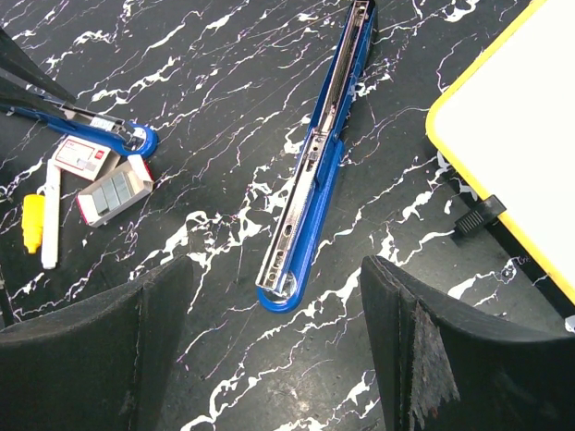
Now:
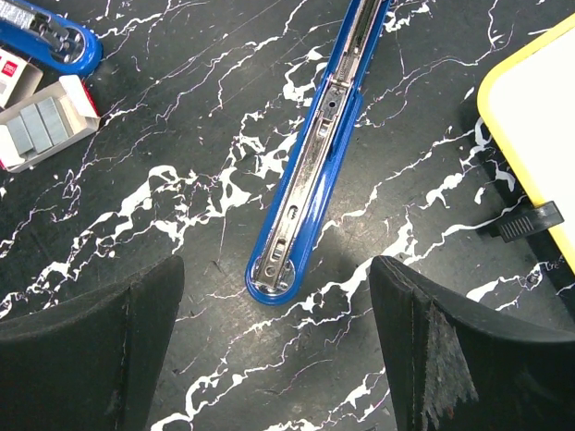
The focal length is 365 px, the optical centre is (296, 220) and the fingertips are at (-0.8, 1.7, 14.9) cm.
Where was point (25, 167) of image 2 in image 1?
[101, 223]
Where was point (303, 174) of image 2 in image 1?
[296, 201]
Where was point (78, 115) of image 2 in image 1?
[139, 180]
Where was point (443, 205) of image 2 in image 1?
[417, 218]
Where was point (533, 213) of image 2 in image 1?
[481, 206]
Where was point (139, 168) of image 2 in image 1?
[179, 215]
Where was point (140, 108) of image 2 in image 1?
[181, 173]
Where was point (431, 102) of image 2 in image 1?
[399, 140]
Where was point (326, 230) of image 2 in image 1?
[322, 248]
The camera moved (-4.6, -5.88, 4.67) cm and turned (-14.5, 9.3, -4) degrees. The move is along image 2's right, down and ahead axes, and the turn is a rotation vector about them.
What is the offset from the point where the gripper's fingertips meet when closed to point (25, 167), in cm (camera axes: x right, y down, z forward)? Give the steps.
Match in image 1: (101, 223)
Lens distortion: small
Without the rotation = (101, 223) rotated by (14.5, -9.3, 4) degrees = (11, 105)
Shift in y = 105 − 167 = -62 px
Pixels from centre = 105 − 220 = -115 px
Depth = (focal length × move down − pixels from centre × move ahead) / shift = (365 × (-5.88) − (-115) × 4.67) / (-62) = (-2146.2 − (-537.05)) / (-62) = -1609.15 / (-62) = 26.0 cm
Right of the camera ≈ -19.6 cm
Down from the camera ≈ -3.8 cm
From the fingertips = (right, down, depth) − fingertips = (-19.6, -3.8, 26.0) − (-0.8, 1.7, 14.9) = (-18.8, -5.5, 11.1) cm
If I closed now, would that point be between the fingertips? no
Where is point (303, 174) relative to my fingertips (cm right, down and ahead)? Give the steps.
Match in image 1: (296, 201)
Lens distortion: small
Without the rotation = (296, 201) rotated by (14.5, -9.3, 4) degrees = (239, 102)
Shift in y = 102 − 174 = -72 px
Pixels from centre = 102 − 220 = -118 px
Depth = (focal length × move down − pixels from centre × move ahead) / shift = (365 × (-5.88) − (-118) × 4.67) / (-72) = (-2146.2 − (-551.06)) / (-72) = -1595.14 / (-72) = 22.2 cm
Right of the camera = (x − centre x) × depth / focal length = (303 − 296) × 22.2 / 365 = 0.4 cm
Down from the camera = (y − centre y) × depth / focal length = (174 − 220) × 22.2 / 365 = -2.8 cm
From the fingertips = (right, down, depth) − fingertips = (0.4, -2.8, 22.2) − (-0.8, 1.7, 14.9) = (1.2, -4.5, 7.3) cm
If I closed now, would that point be between the fingertips? no
